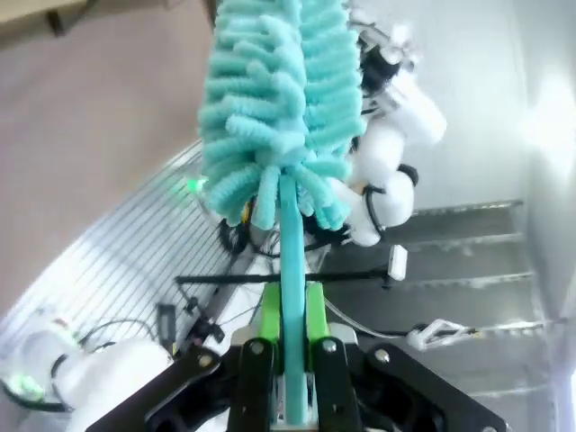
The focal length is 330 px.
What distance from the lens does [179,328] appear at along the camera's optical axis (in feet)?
3.130

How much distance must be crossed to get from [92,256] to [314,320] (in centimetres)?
80.1

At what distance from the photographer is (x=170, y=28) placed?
814 mm

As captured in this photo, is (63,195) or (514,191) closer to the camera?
(63,195)

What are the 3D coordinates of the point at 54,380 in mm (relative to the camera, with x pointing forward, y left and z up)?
(428, 423, -286)

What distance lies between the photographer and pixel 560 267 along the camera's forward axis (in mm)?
2130

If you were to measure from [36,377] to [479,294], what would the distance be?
10.513ft

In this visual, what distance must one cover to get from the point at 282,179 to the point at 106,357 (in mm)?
468

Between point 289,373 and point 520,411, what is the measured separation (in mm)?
2703

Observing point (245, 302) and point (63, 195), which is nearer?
point (63, 195)

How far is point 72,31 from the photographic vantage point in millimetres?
531

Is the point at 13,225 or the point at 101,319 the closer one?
the point at 13,225

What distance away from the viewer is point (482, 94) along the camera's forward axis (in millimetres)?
2824

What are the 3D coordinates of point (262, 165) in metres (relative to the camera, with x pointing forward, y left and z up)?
(0.122, 0.010, 0.021)

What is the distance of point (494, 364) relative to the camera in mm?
2064

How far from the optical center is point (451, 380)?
2.112m

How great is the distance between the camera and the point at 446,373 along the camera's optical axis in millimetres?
2180
